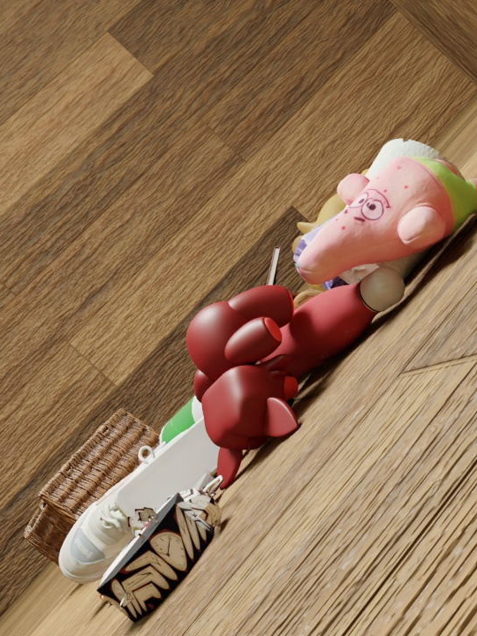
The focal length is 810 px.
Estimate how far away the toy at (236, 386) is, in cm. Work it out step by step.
Edges: (201, 309), (230, 484)
Real span across the view ≈ 20.0 cm
Apparent span = √((230 − 201)² + (484 − 309)²) = 177 px
Depth = focal length × real span / apparent span = 810 × 20.0 / 177 = 91.5 cm
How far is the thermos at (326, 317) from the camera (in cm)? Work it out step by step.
Edges: (266, 361), (398, 273)
Real span across the view ≈ 18.5 cm
Apparent span = √((398 − 266)² + (361 − 273)²) = 159 px
Depth = focal length × real span / apparent span = 810 × 18.5 / 159 = 94.2 cm
